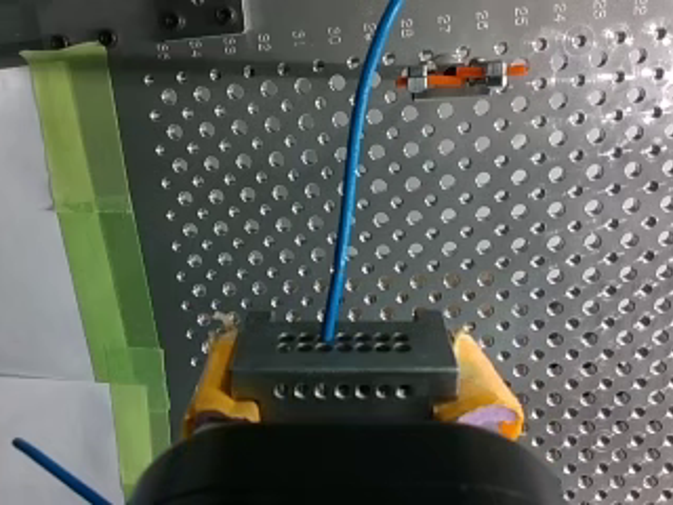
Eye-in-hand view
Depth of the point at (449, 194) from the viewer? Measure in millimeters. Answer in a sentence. In camera coordinates, the point at (449, 194) has a depth of 370 millimeters.
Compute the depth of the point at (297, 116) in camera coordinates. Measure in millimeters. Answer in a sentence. The depth of the point at (297, 116) is 369 millimeters.
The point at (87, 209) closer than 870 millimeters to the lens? yes
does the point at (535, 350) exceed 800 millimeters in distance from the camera no
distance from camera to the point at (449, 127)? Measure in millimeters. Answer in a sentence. The distance from the camera to the point at (449, 127) is 360 millimeters.
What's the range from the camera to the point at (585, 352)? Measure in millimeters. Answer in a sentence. From the viewpoint of this photo, the point at (585, 352) is 386 millimeters away.
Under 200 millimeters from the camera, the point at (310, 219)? no
